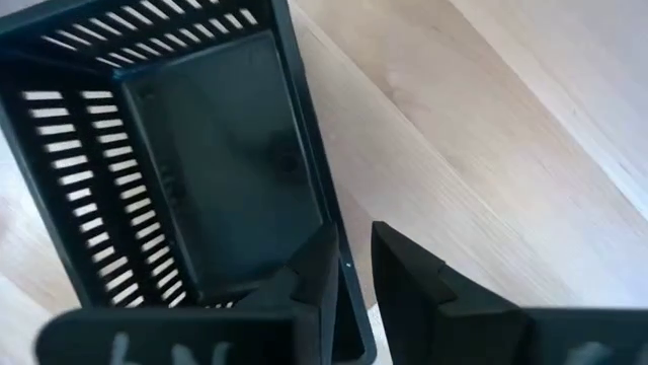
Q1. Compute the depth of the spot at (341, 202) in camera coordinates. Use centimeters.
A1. Somewhere near 17.0 cm.

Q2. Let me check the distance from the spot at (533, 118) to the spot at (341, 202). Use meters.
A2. Around 0.099 m.

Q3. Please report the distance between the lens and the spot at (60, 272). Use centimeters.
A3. The camera is 19.8 cm from the spot at (60, 272).

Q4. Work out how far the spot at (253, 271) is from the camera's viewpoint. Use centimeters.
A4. Roughly 18.3 cm from the viewpoint.

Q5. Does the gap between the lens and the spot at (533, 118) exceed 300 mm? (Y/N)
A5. N

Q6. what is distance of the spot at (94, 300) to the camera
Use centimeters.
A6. 13.0 cm from the camera.

